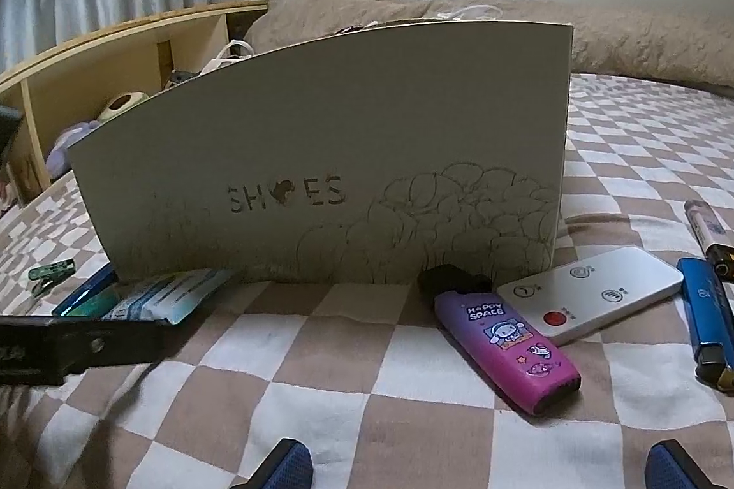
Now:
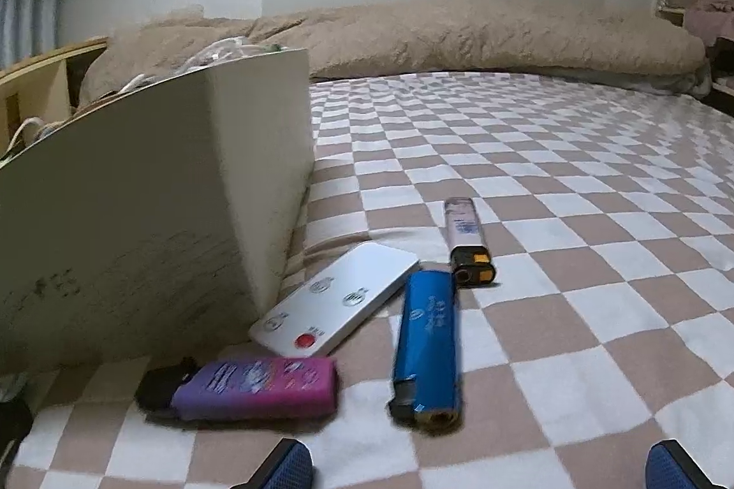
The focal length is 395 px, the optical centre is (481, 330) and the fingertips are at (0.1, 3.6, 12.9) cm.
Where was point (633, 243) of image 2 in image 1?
out of view
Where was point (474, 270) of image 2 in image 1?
[730, 267]
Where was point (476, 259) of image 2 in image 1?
[731, 258]
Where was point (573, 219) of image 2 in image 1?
out of view
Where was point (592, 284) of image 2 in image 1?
out of view
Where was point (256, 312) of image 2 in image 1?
[543, 264]
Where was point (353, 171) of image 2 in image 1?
[581, 157]
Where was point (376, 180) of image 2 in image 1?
[608, 170]
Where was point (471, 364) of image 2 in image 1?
out of view
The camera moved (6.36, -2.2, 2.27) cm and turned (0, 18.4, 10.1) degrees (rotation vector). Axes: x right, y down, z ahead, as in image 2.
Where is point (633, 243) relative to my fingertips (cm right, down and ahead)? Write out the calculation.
Same point in image 1: out of view, so can't triangulate
Depth by eye ≈ 22.8 cm
Right of the camera ≈ 9.4 cm
Down from the camera ≈ -5.4 cm
Offset = (right, down, depth) − fingertips = (9.4, -5.4, 22.8) − (0.1, 3.6, 12.9) = (9.3, -9.0, 9.9) cm
Would the fingertips close on that exact spot? no
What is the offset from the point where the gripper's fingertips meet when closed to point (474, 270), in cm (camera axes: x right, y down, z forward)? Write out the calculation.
Same point in image 1: (730, 267)
Lens distortion: too large to triangulate
Depth by eye ≈ 17.8 cm
Right of the camera = (x − centre x) × depth / focal length = (474 − 481) × 17.8 / 395 = -0.3 cm
Down from the camera = (y − centre y) × depth / focal length = (270 − 330) × 17.8 / 395 = -2.7 cm
Offset = (right, down, depth) − fingertips = (-0.3, -2.7, 17.8) − (0.1, 3.6, 12.9) = (-0.4, -6.3, 4.9) cm
Would the fingertips close on that exact spot? no
